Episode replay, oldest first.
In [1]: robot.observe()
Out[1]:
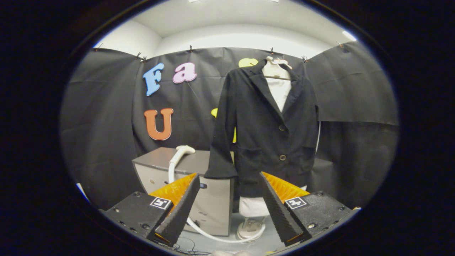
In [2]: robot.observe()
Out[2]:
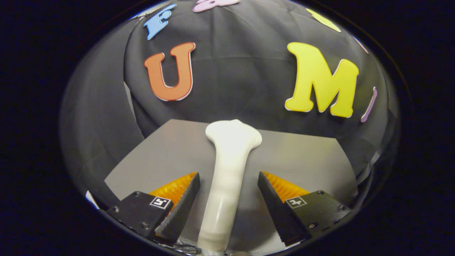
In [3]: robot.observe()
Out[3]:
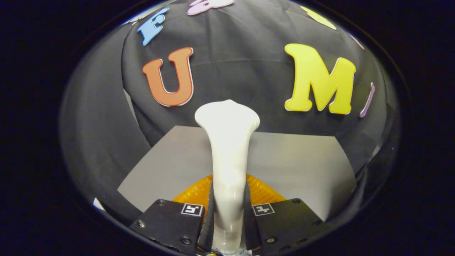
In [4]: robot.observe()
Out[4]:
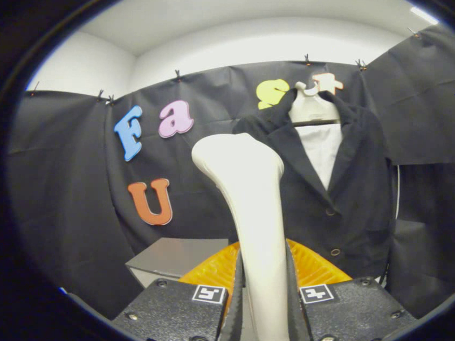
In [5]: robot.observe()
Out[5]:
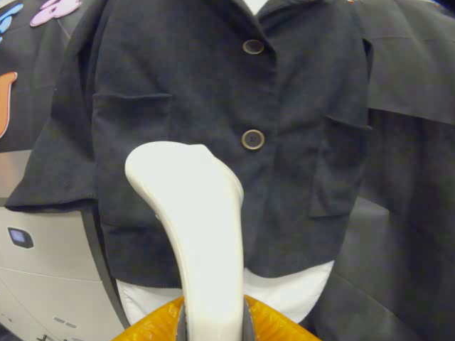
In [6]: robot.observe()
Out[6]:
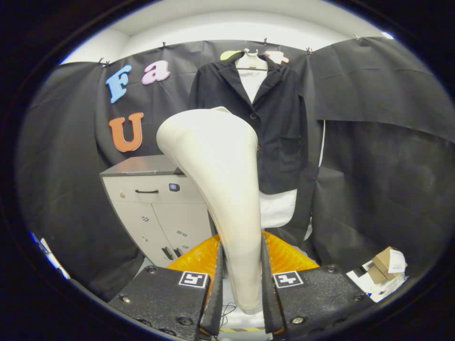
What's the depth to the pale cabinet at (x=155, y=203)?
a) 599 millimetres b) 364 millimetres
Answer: a)
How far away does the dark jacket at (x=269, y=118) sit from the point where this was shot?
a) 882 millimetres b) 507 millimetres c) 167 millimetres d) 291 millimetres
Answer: b)
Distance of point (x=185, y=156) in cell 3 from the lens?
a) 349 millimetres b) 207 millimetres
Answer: b)
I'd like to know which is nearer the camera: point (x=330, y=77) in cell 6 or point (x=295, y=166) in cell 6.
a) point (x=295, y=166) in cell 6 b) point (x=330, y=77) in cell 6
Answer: a)
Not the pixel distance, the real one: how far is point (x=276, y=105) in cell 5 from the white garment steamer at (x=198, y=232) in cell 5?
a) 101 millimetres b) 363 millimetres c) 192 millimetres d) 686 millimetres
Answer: c)
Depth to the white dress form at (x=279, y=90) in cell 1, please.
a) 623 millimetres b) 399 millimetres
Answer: b)
